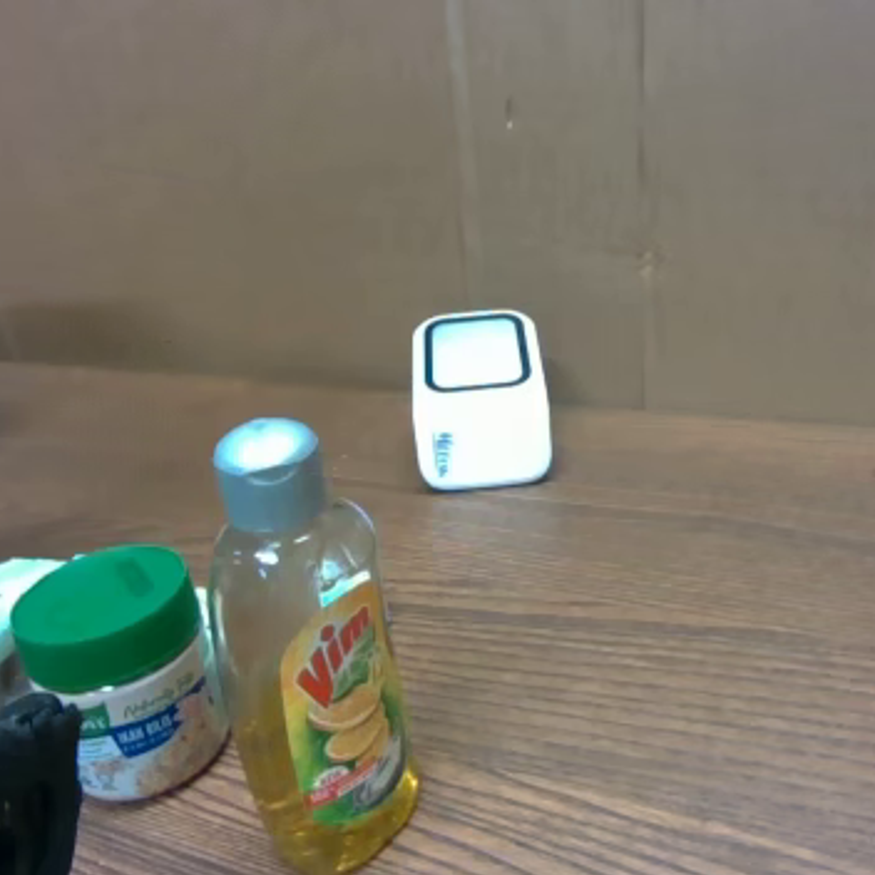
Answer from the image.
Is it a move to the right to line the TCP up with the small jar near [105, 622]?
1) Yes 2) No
2
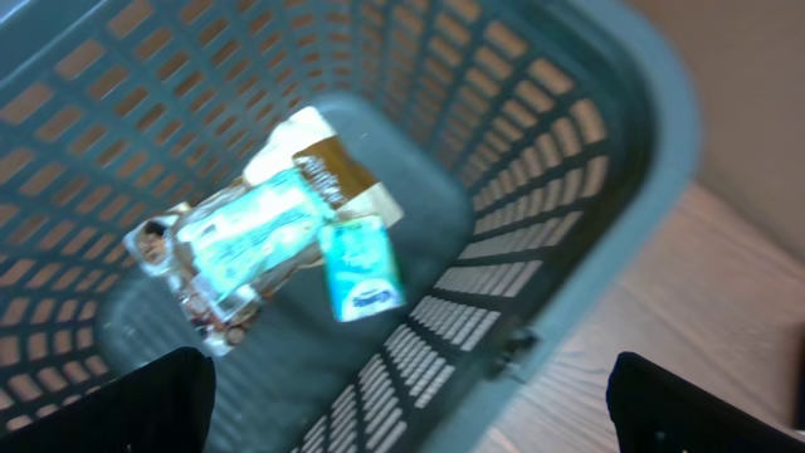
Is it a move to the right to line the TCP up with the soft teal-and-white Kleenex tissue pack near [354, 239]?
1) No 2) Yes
1
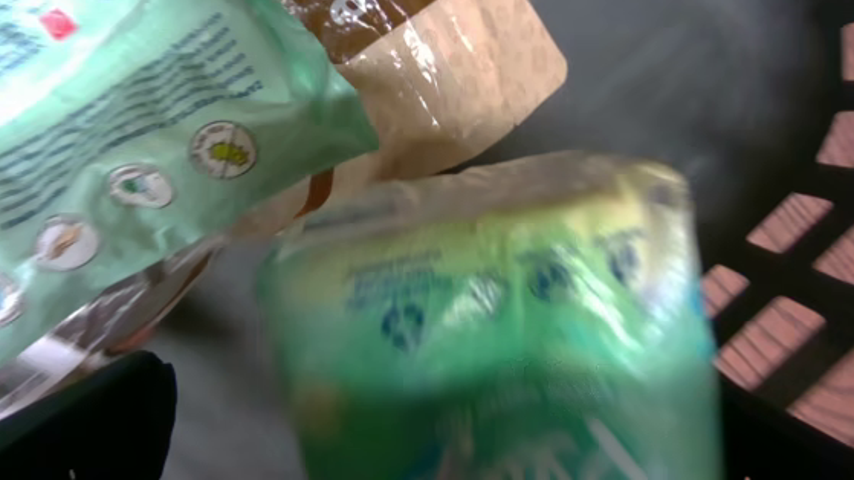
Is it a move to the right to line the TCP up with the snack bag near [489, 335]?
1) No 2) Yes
2
